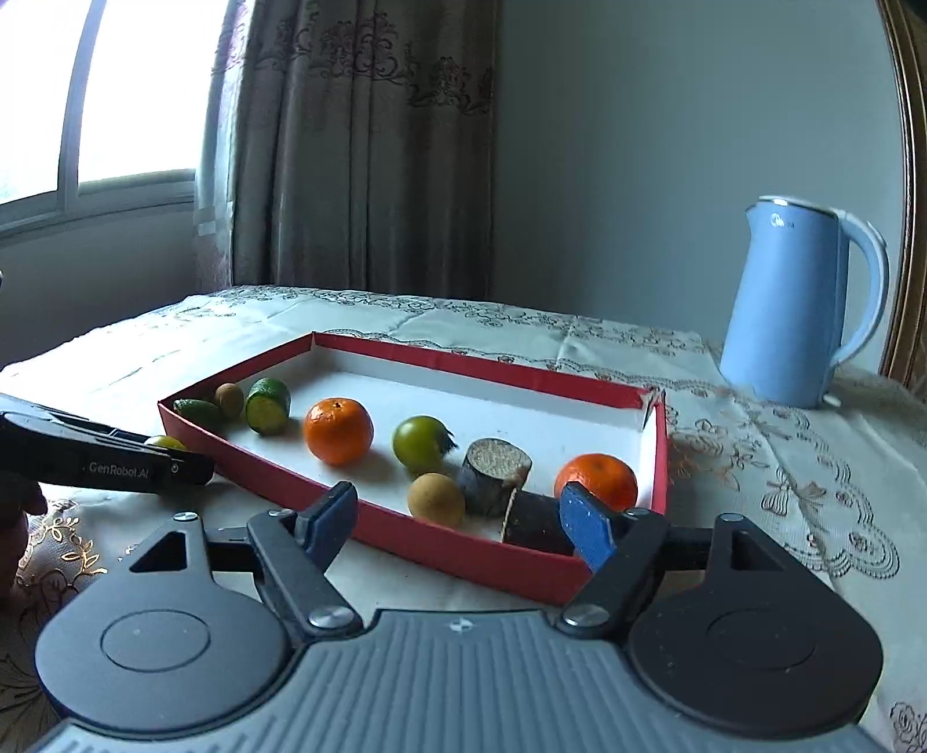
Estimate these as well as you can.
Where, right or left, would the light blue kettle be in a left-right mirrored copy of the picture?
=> Left
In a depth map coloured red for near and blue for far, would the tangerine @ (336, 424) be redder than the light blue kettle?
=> Yes
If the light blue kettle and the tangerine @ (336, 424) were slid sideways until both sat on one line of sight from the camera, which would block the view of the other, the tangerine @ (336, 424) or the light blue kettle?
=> The tangerine
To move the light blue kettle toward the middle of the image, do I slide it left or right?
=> Left
